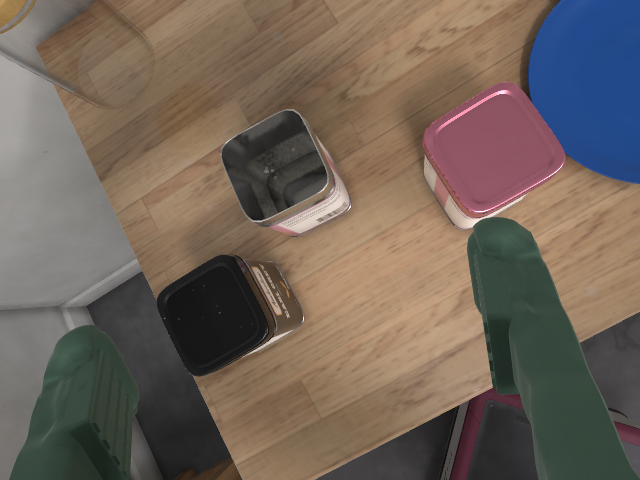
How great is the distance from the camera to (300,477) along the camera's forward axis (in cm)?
44.3

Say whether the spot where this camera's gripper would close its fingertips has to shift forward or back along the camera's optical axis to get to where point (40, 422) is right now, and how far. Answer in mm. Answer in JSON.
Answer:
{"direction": "back", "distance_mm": 31}

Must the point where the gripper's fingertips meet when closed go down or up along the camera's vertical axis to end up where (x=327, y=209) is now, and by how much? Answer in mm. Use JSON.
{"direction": "up", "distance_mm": 48}

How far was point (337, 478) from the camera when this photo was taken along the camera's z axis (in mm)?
1283

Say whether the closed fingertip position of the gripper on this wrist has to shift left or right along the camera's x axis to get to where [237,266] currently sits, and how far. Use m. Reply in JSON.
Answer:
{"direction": "left", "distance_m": 0.056}

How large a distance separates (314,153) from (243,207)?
13.3cm

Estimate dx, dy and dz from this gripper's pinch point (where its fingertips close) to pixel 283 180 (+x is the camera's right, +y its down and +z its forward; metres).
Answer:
(-0.030, -0.082, 0.335)

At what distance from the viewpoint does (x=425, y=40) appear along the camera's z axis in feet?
1.49

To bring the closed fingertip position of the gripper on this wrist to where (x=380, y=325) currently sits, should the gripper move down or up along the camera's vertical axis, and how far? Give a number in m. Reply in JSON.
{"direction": "down", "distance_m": 0.060}

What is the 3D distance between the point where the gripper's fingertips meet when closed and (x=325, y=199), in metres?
0.24

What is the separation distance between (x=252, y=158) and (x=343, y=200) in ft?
0.30

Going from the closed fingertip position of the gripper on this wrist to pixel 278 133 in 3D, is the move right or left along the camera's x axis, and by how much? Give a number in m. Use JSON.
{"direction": "left", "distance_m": 0.028}

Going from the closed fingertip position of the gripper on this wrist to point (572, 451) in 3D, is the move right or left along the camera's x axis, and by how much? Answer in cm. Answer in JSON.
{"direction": "right", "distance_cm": 4.2}

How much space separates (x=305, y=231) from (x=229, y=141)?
0.411ft

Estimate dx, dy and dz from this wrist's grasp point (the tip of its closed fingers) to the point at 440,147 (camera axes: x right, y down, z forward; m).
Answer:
(0.093, -0.087, 0.194)

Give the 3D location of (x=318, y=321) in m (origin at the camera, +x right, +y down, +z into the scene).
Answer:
(-0.001, 0.080, 0.452)

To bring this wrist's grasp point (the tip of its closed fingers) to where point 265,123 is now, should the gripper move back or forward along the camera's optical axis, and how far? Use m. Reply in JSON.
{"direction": "forward", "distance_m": 0.232}

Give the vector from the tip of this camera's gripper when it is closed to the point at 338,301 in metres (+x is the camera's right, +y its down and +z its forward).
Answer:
(0.025, 0.039, 0.316)

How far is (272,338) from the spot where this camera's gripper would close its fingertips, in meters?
0.26

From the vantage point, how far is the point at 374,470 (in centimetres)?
126.5
